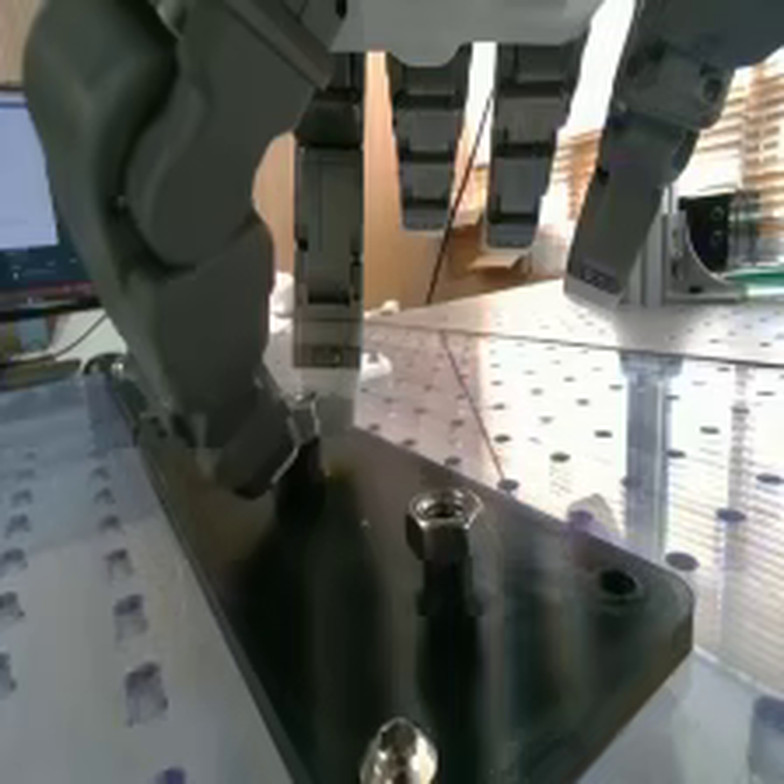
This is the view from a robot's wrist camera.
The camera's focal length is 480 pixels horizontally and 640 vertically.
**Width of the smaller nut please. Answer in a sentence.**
A gripper closing on the smaller nut needs an opening of about 1.1 cm.

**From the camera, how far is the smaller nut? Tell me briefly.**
The depth of the smaller nut is 8.9 cm.

